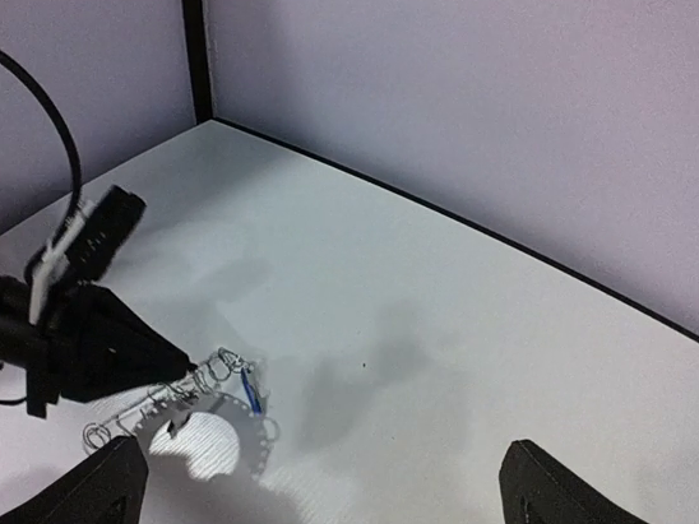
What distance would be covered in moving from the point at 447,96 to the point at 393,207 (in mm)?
184

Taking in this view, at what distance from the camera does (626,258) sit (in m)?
0.525

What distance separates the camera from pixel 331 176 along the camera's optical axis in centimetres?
71.0

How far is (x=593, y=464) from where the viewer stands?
0.360 m

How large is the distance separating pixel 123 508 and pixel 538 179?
58.8 centimetres

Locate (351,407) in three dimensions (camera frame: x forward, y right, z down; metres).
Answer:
(0.409, 0.003, 0.141)

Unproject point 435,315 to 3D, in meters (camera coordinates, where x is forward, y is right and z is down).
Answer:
(0.501, 0.100, 0.062)

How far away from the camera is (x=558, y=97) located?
473mm

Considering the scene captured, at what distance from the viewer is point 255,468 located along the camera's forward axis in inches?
14.00

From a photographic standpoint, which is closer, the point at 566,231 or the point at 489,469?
the point at 489,469

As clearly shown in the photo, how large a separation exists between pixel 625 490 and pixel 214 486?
0.394m

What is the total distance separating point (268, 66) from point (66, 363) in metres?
0.653

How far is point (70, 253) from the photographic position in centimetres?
20.0

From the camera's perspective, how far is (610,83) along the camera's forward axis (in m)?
0.422

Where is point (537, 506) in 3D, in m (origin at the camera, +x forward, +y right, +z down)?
(0.079, 0.041, 0.053)

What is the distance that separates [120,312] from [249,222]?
361 millimetres

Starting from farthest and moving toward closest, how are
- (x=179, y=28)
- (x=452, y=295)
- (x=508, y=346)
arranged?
(x=179, y=28) > (x=452, y=295) > (x=508, y=346)

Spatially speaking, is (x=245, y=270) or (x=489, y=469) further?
(x=245, y=270)

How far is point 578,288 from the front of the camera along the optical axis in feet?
1.778

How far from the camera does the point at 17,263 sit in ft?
1.687

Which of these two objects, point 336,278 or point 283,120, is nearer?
point 336,278

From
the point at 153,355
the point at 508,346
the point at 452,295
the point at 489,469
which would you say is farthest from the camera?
the point at 452,295

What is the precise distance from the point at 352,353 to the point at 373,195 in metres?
0.296
